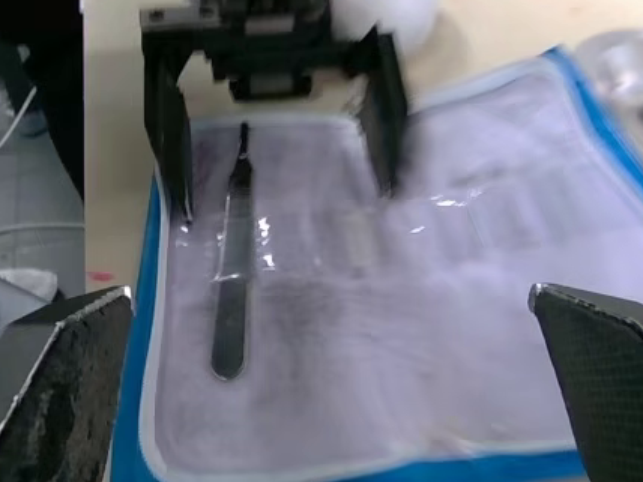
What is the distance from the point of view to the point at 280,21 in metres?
0.219

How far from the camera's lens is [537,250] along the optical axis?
0.213m

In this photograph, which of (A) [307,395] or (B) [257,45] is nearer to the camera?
(A) [307,395]

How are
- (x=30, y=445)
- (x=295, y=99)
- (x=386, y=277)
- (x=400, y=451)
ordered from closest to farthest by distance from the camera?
(x=30, y=445) → (x=400, y=451) → (x=386, y=277) → (x=295, y=99)

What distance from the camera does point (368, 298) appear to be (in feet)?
0.667

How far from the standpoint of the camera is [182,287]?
197mm

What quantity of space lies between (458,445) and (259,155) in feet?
0.459

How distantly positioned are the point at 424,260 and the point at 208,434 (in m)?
0.100

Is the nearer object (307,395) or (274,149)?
(307,395)

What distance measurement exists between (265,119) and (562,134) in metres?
0.124

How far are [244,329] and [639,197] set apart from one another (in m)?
0.149

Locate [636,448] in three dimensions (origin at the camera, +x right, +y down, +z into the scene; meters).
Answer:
(0.039, 0.026, 0.075)

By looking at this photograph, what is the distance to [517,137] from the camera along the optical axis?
24.7cm

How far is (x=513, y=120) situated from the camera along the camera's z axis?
25.4 cm

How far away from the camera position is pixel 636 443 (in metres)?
0.075

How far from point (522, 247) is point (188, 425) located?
0.132 m

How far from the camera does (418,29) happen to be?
0.269m

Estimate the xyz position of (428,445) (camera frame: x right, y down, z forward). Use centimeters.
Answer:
(3.0, 5.8, 16.7)

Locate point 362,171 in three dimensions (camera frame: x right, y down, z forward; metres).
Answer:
(0.016, -0.028, 0.244)

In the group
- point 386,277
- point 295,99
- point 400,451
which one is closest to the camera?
point 400,451

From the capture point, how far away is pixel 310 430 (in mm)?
167

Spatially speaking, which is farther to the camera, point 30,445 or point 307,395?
point 307,395

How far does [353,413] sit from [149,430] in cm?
5.9
